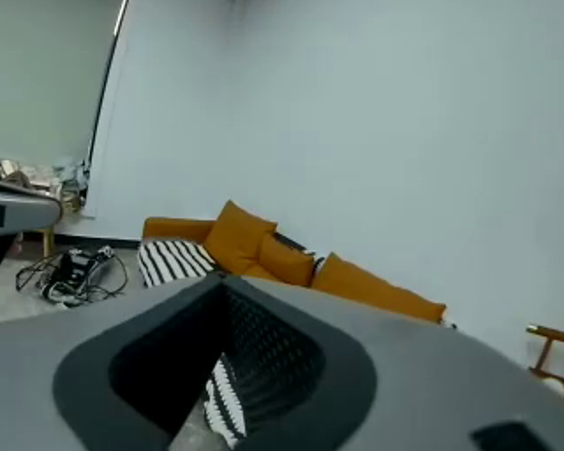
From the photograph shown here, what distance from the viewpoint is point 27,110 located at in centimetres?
147.1

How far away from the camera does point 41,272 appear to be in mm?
1349

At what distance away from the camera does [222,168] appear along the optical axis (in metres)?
2.23

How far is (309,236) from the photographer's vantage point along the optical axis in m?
1.56

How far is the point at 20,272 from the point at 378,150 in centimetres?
234.1

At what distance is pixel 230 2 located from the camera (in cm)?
210.6

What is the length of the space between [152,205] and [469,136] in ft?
7.92

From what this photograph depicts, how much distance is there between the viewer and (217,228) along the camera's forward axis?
6.224ft

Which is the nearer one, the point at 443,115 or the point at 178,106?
the point at 443,115

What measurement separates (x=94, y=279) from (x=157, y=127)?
4.638 ft

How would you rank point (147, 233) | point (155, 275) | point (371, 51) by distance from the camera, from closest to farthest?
1. point (371, 51)
2. point (155, 275)
3. point (147, 233)

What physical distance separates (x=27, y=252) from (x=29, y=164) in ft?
2.60

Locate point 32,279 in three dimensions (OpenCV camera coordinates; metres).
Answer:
(-1.621, 0.487, 1.369)

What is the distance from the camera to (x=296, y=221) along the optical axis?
1.63 m

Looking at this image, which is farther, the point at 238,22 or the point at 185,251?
the point at 238,22

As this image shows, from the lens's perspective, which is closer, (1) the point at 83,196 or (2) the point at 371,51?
(2) the point at 371,51

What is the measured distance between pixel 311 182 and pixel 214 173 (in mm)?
1118

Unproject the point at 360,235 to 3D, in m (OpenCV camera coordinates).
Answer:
(0.377, 0.053, 1.330)

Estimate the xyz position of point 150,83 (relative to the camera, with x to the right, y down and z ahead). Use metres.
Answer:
(-1.165, -1.246, 1.952)

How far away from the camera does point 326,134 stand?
1.47 meters

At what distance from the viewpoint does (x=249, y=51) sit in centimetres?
200.1

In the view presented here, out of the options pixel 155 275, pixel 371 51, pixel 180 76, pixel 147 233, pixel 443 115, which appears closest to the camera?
pixel 443 115

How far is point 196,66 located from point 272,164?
1375 mm
